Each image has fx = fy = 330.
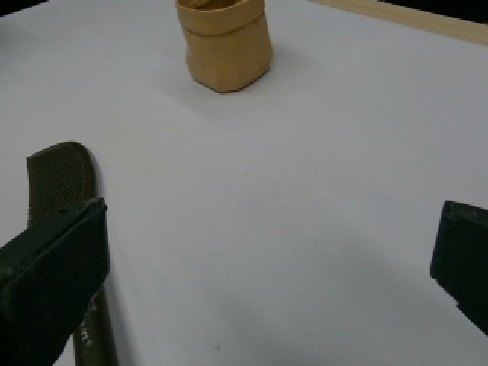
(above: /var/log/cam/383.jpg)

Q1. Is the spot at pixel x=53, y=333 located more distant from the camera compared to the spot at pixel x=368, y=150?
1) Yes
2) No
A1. 2)

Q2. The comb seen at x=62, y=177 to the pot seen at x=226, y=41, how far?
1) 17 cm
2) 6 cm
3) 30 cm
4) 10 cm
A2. 1)

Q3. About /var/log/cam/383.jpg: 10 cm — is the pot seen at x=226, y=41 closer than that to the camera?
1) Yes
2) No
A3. 2)

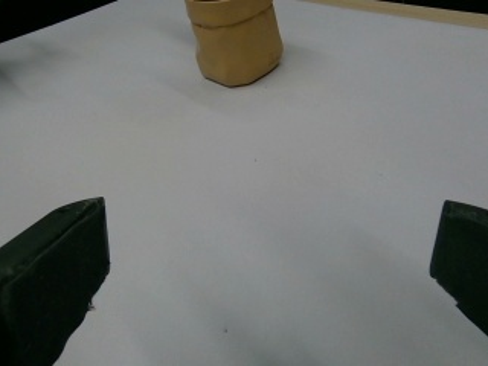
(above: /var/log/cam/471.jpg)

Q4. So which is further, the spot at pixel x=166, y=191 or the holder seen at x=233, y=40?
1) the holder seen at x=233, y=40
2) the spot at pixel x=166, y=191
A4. 1)

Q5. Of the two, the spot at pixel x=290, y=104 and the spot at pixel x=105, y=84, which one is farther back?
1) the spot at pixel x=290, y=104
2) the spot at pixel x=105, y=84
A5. 2)

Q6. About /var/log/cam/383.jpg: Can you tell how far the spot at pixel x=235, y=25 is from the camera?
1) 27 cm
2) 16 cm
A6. 1)

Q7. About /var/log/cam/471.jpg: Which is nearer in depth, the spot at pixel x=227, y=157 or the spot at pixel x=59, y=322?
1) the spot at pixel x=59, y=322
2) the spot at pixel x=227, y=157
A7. 1)

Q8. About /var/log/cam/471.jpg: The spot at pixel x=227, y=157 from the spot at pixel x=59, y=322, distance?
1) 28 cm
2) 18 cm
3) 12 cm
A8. 2)

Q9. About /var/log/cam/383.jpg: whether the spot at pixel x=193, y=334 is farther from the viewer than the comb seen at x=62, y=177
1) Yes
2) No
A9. 2)

